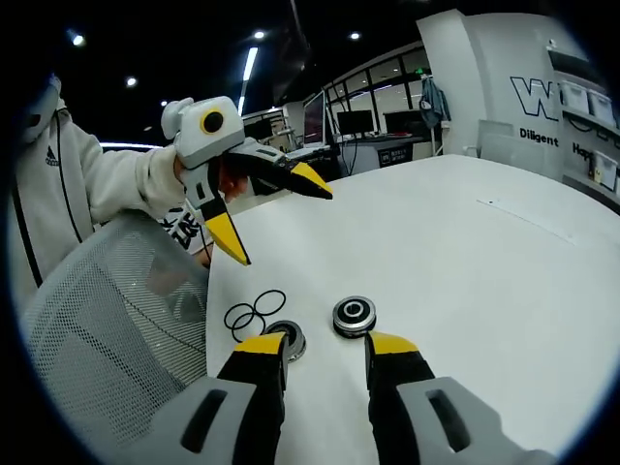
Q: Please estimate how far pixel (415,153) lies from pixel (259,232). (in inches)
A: 93.6 in
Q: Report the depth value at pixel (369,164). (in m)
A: 2.112 m
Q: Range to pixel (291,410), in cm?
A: 12.2 cm
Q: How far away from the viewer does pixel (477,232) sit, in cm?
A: 27.0 cm
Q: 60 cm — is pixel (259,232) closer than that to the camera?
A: yes
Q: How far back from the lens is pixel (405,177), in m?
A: 0.599 m
